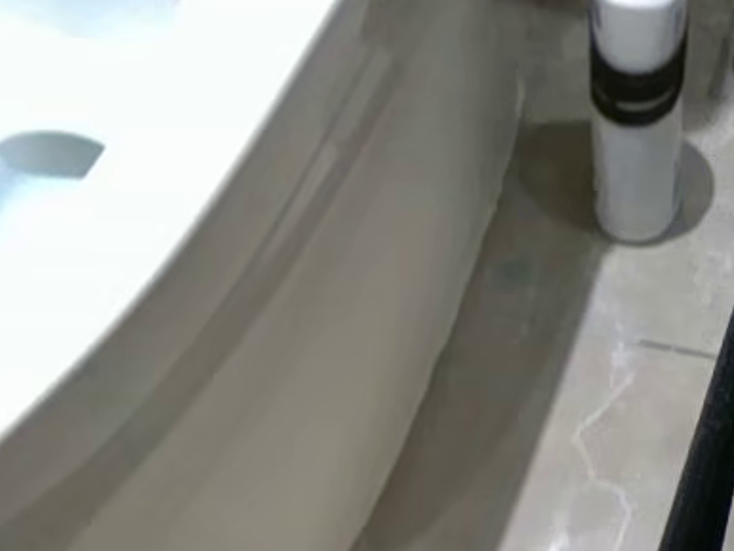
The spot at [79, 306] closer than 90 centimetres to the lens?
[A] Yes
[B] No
A
